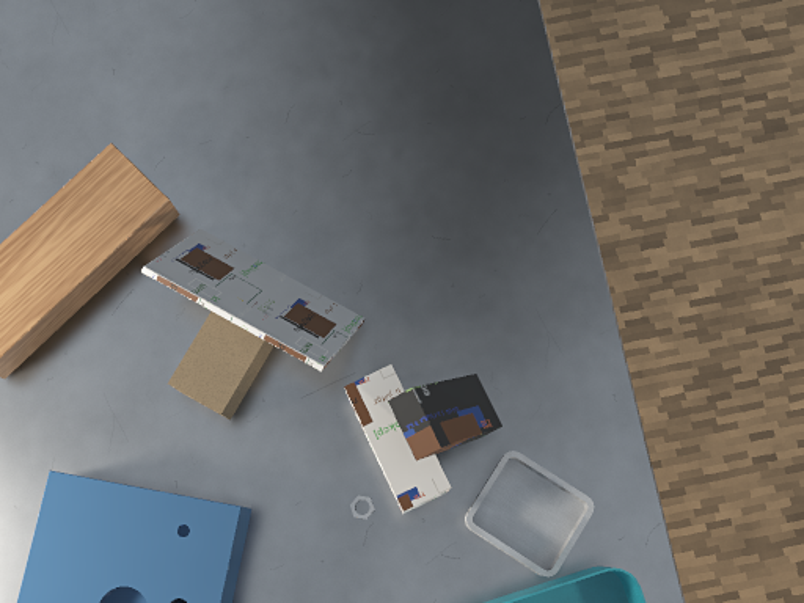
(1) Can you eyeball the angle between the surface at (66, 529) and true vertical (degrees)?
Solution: 90°
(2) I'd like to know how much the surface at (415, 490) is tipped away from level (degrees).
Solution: 0°
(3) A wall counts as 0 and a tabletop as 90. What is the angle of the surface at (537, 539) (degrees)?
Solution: 90°
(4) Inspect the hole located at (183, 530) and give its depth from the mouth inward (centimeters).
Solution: 0.5 centimeters
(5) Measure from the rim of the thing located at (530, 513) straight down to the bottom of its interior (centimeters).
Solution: 1.7 centimeters
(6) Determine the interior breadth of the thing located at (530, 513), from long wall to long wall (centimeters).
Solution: 5.7 centimeters
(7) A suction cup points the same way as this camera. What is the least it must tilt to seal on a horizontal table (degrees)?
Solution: 12°
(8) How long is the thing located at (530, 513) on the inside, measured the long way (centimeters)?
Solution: 6.7 centimeters
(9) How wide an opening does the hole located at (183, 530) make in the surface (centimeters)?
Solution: 0.9 centimeters
